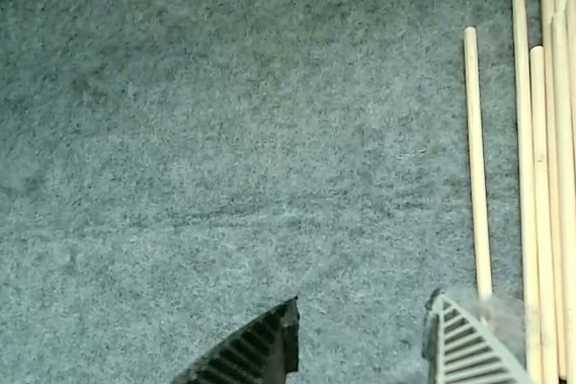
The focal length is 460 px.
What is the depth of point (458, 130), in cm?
20.7
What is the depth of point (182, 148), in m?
0.24
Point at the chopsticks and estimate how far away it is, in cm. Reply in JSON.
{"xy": [476, 161], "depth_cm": 19.8}
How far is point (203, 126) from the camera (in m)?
0.24
